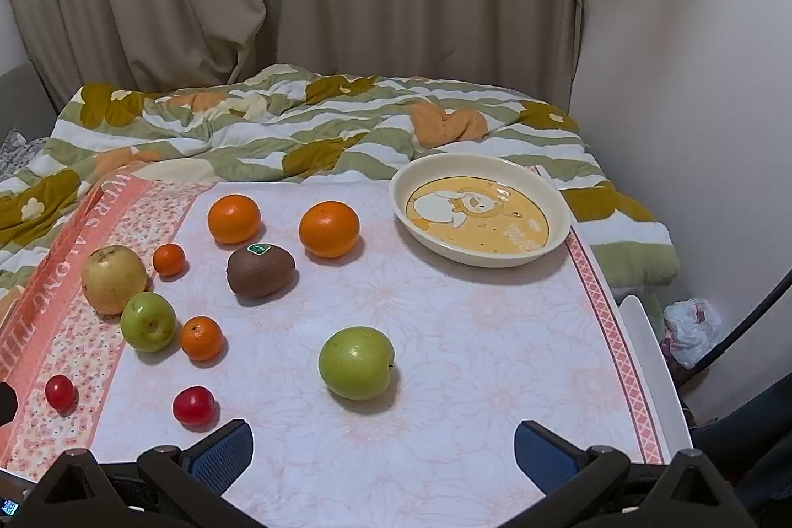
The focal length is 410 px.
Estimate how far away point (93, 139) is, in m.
0.904
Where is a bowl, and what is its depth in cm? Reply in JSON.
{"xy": [464, 207], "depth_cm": 45.4}
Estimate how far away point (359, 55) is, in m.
1.297
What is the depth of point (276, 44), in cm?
121.4
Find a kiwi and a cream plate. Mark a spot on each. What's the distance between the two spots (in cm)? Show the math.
Kiwi: pixel (259, 269), depth: about 35.3 cm
Cream plate: pixel (416, 174), depth: about 46.7 cm
Offset in the image plane: about 19.8 cm
Depth offset = 46.7 - 35.3 = 11.4 cm
Distance = sqrt(offset in the image plane^2 + depth offset^2) = sqrt(19.8^2 + 11.4^2) = 22.8 cm
